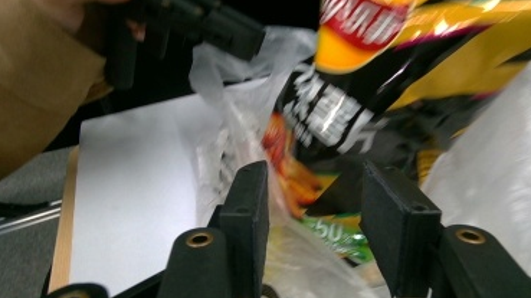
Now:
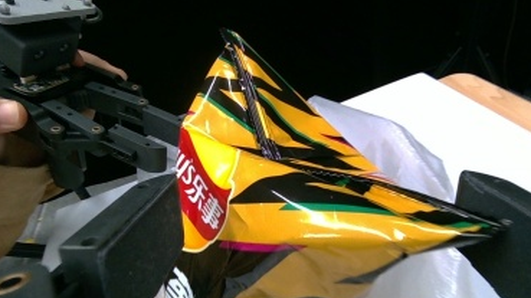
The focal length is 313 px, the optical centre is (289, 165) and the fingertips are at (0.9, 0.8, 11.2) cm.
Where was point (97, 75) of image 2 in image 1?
out of view
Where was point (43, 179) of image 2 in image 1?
[99, 73]
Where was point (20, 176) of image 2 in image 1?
[89, 60]
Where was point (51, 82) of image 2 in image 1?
out of view
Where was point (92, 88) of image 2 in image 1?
out of view
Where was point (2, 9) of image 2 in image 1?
out of view
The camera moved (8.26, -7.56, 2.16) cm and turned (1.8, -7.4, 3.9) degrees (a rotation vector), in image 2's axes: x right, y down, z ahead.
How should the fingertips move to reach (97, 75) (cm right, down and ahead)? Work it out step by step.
Match in image 1: out of view, so can't triangulate
Depth by eye ≈ 22.9 cm
Right of the camera ≈ -14.2 cm
Down from the camera ≈ -6.6 cm
Offset = (right, down, depth) − fingertips = (-14.2, -6.6, 22.9) − (0.9, 0.8, 11.2) = (-15.1, -7.4, 11.7) cm
Between the fingers? no
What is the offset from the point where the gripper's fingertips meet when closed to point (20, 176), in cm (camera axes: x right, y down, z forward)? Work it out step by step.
Match in image 1: (89, 60)
Lens distortion: small
Without the rotation = (89, 60) rotated by (-1.8, 7.4, -3.9) degrees = (138, 89)
Shift in x = 138 − 20 = 118 px
Pixels from centre = 138 − 289 = -151 px
Depth = (focal length × move right − pixels from centre × move ahead) / shift = (313 × 8.26 − (-151) × 2.16) / 118 = (2585.38 − (-326.16)) / 118 = 2911.54 / 118 = 24.7 cm
Right of the camera ≈ -21.4 cm
Down from the camera ≈ 0.9 cm
Offset = (right, down, depth) − fingertips = (-21.4, 0.9, 24.7) − (0.9, 0.8, 11.2) = (-22.3, 0.1, 13.5) cm
Between the fingers? no
